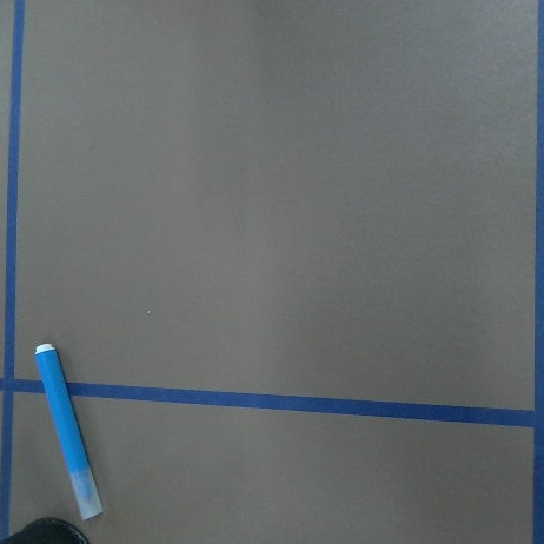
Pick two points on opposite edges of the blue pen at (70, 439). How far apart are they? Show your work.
Real size ≈ 13.5 cm
Edges: (43, 344), (92, 516)
Apparent size = √((92 − 43)² + (516 − 344)²) = 179 px
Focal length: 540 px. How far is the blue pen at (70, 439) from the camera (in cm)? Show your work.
Distance = focal length × real size ÷ apparent size = 540 × 13.5 ÷ 179 = 40.7 cm
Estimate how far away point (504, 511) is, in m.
0.332
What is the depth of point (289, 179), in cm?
37.8
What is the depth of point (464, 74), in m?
0.348
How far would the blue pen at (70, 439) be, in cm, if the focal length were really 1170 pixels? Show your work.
Distance = focal length × real size ÷ apparent size = 1170 × 13.5 ÷ 179 = 88.2 cm
